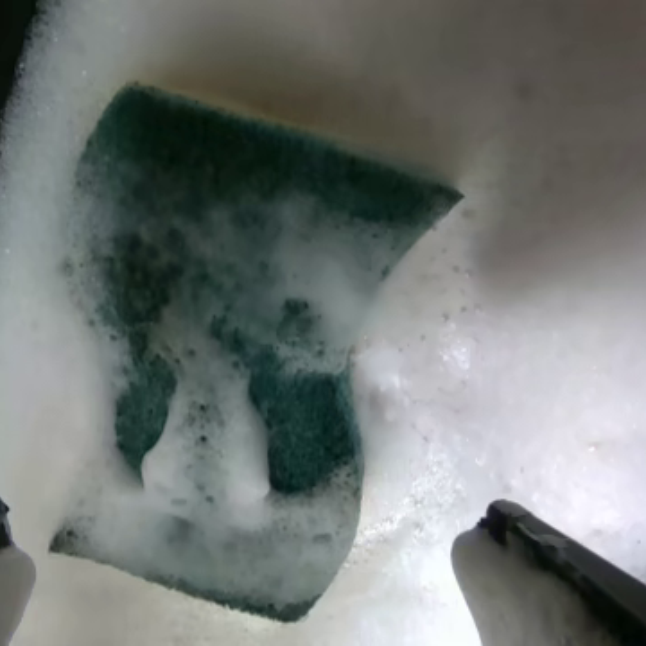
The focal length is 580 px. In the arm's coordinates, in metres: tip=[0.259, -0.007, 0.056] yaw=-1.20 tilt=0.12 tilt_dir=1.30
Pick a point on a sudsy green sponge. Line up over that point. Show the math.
Sudsy green sponge: pixel (239, 375)
Where the gripper would land: (254, 419)
Error right in the picture ≈ -0.004 m
Error up in the picture ≈ 0.010 m
Picture right, in the arm's axes = (cos(yaw), sin(yaw)) = (cos(-1.20), sin(-1.20)) = (0.362, -0.932)
Picture up, in the arm's axes = (-sin(yaw), cos(yaw)) = (0.932, 0.362)
Move = error right × picture right + error up × picture up = -0.004 × (0.362, -0.932) + 0.010 × (0.932, 0.362) = (0.008, 0.007) m
Goal = tip + move = (0.259, -0.007) + (0.008, 0.007) = (0.267, 0.000) m
Distance to move = √(0.008² + 0.007²) = 0.011 m
Lined up before moving (within 0.02 m)? 0.011 < 0.02, so yes
